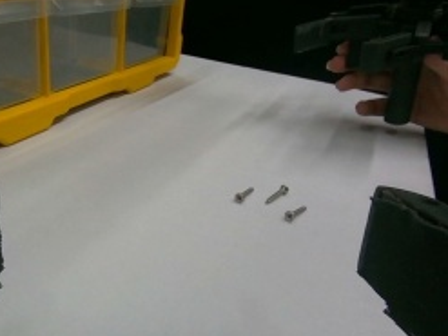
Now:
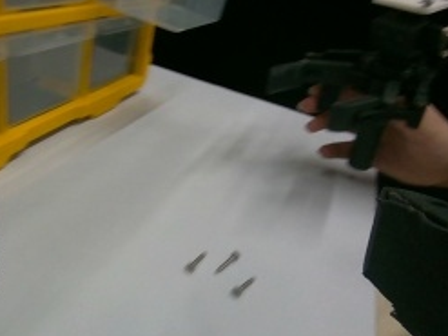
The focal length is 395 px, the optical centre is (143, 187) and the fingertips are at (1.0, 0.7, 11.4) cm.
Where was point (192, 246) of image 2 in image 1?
[239, 183]
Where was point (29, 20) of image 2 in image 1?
out of view
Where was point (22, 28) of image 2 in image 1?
out of view
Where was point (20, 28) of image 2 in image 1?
out of view
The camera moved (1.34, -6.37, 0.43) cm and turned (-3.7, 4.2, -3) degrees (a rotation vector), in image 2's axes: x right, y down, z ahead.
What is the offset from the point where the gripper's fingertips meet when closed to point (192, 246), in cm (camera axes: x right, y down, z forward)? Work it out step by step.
Match in image 1: (239, 183)
Lens distortion: small
Without the rotation = (239, 183) rotated by (3.7, -4.2, 3) degrees = (210, 162)
Parallax in y = 162 - 246 = -84 px
Pixels from centre = 162 - 187 = -25 px
Depth = (focal length * move down - pixels from centre * move ahead) / parallax = (395 * (-6.37) - (-25) * 0.43) / (-84) = (-2516.15 - (-10.75)) / (-84) = -2505.4 / (-84) = 29.8 cm
Right of the camera = (x - centre x) * depth / focal length = (192 - 143) * 29.8 / 395 = 3.7 cm
Down from the camera = (y - centre y) * depth / focal length = (246 - 187) * 29.8 / 395 = 4.5 cm
From the fingertips = (right, down, depth) - fingertips = (3.7, 4.5, 29.8) - (1.0, 0.7, 11.4) = (2.7, 3.8, 18.4) cm
Between the fingers? no
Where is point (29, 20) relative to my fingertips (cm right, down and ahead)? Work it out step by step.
Match in image 1: out of view, so can't triangulate
Estimated depth ≈ 31.0 cm
Right of the camera = (x - centre x) * depth / focal length = (29 - 143) * 31.0 / 395 = -8.9 cm
Down from the camera = (y - centre y) * depth / focal length = (20 - 187) * 31.0 / 395 = -13.1 cm
From the fingertips = (right, down, depth) - fingertips = (-8.9, -13.1, 31.0) - (1.0, 0.7, 11.4) = (-9.9, -13.8, 19.6) cm
Between the fingers? no
